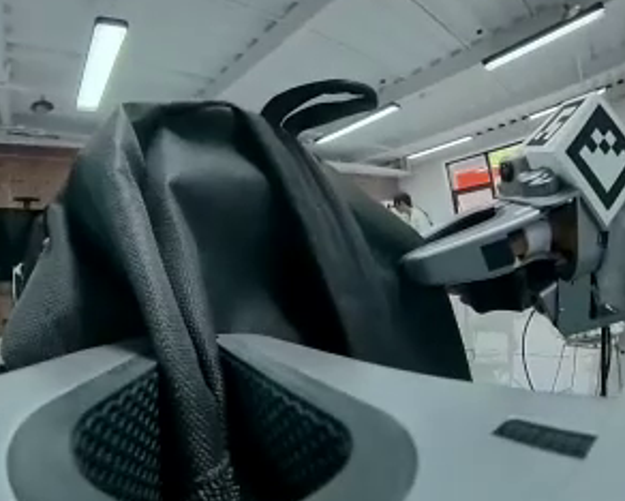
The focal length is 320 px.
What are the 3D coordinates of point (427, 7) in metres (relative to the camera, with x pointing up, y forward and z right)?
(1.843, 2.195, 1.050)

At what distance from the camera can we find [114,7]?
1427 millimetres

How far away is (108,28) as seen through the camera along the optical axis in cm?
121.8

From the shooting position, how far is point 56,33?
57.00 inches

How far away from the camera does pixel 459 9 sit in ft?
7.446

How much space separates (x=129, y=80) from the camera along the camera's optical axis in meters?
2.340

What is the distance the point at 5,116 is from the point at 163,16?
2.131m

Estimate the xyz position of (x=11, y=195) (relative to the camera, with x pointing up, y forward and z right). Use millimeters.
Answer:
(427, 2378, -3078)

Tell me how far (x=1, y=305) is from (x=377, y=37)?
4.449 meters

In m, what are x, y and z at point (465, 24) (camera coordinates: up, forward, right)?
(1.904, 2.513, 1.523)

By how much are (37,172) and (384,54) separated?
152.89 inches

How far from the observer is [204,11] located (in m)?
1.746

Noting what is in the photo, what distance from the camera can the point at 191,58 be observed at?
7.453 ft

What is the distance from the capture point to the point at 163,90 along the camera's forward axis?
269.4 centimetres

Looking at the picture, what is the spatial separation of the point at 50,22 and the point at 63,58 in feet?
1.604

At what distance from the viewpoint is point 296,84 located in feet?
10.349

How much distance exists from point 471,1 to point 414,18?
19.93 inches
